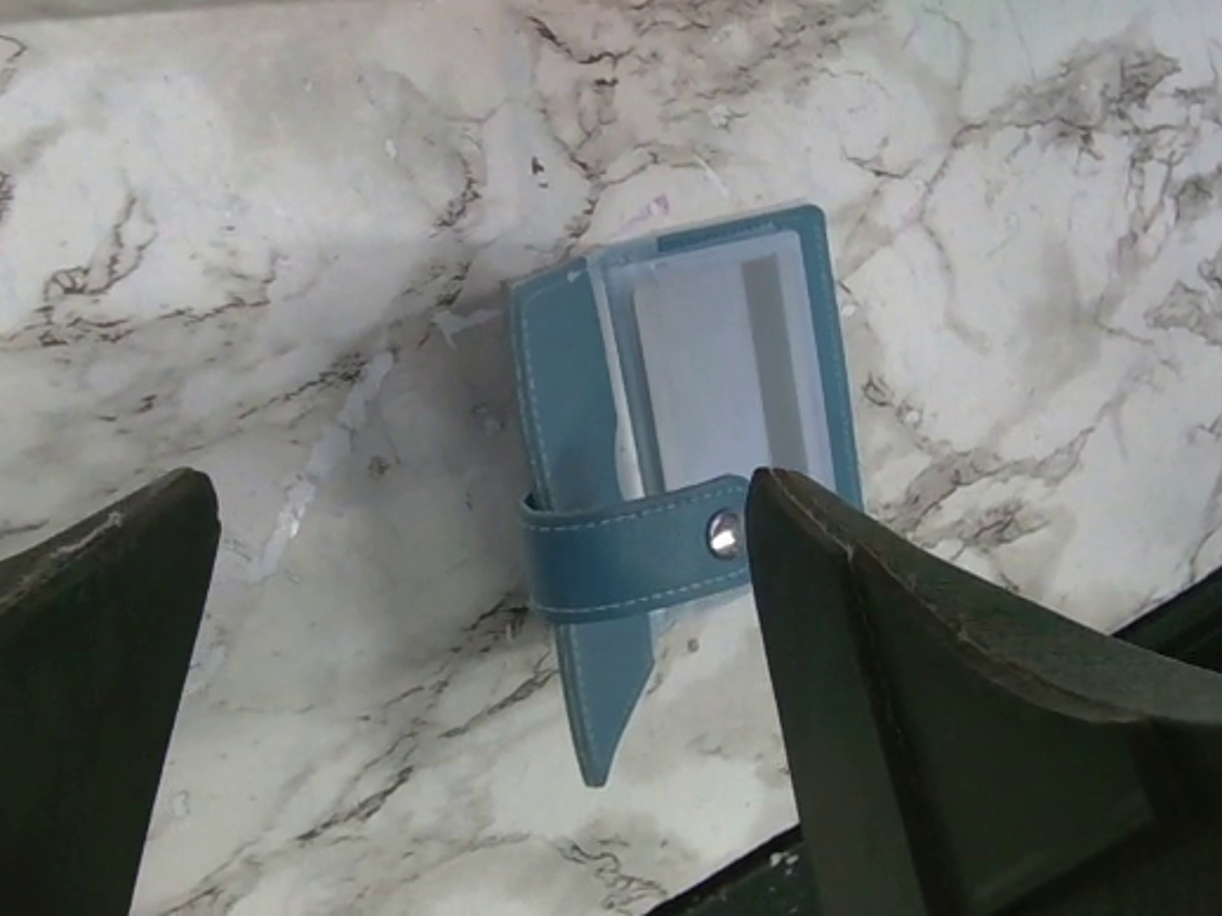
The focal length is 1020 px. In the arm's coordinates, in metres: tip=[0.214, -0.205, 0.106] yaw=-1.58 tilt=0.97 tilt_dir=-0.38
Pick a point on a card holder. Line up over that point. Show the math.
Card holder: at (674, 333)
Going straight down, the gripper lands at: (300, 445)
Error right in the image ≈ 0.094 m
Error up in the image ≈ 0.027 m
Image right, in the arm's axes = (cos(yaw), sin(yaw)) = (cos(-1.58), sin(-1.58)) = (-0.009, -1.000)
Image up, in the arm's axes = (-sin(yaw), cos(yaw)) = (1.000, -0.009)
Move = error right · image right + error up · image up = 0.094 · (-0.009, -1.000) + 0.027 · (1.000, -0.009) = (0.026, -0.094) m
New position = tip + move = (0.214, -0.205) + (0.026, -0.094) = (0.240, -0.299) m
Distance to move = √(0.026² + (-0.094)²) = 0.098 m
Already lined up (within 0.02 m)? 0.098 ≥ 0.02, so no
